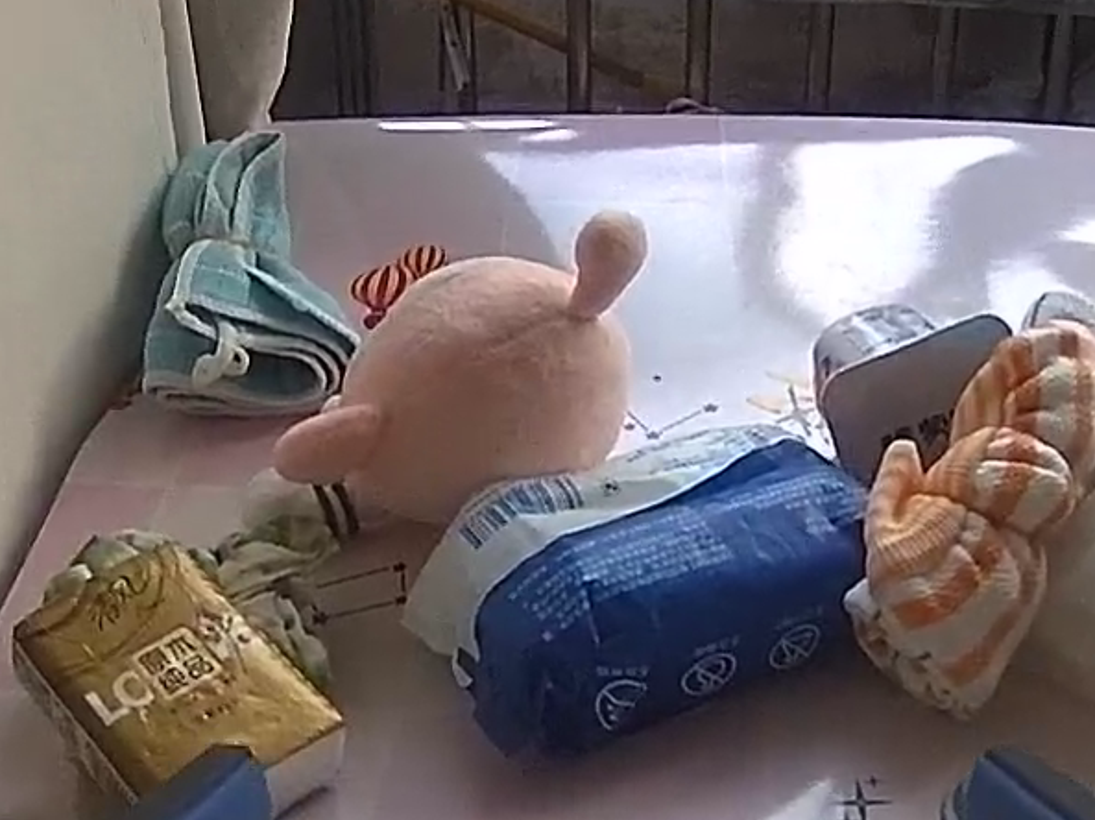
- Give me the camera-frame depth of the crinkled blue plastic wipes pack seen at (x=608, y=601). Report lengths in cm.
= 32.7
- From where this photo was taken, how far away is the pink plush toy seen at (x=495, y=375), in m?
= 0.378
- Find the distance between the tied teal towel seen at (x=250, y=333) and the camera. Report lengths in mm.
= 461
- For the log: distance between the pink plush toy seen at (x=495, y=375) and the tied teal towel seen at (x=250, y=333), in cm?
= 12.6
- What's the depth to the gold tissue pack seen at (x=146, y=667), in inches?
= 12.2
